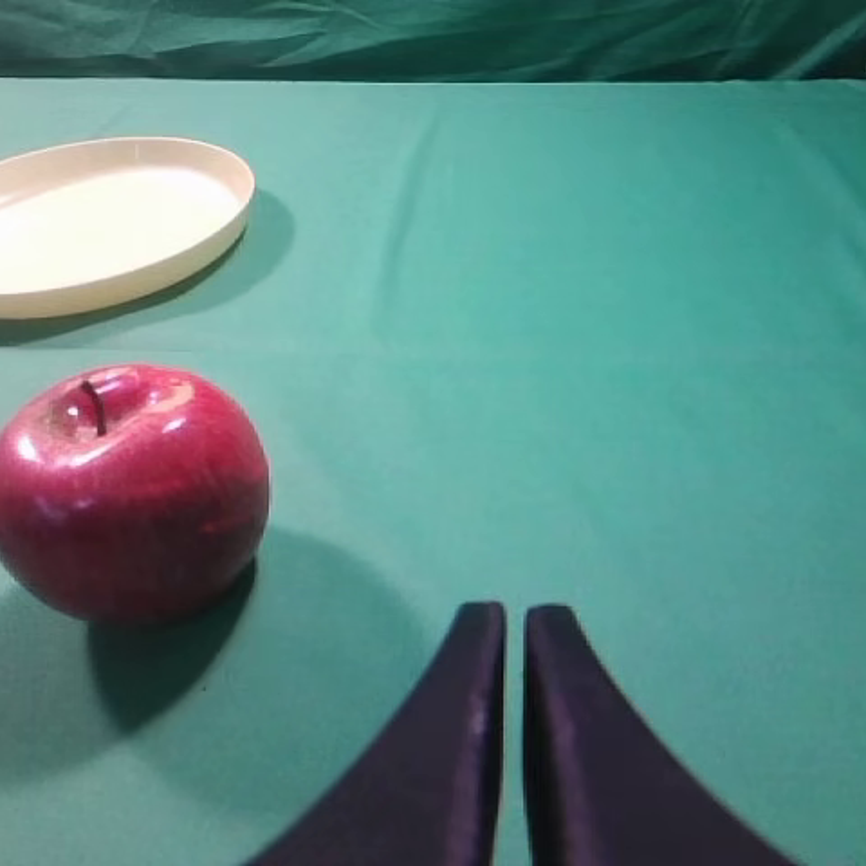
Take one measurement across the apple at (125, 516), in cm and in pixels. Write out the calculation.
Actual size ≈ 7.8 cm
Opposite edges: (125, 365), (125, 623)
Size in pixels = 623 - 365 = 258 px
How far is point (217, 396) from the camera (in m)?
0.278
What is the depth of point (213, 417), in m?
0.268
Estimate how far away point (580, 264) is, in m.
0.461
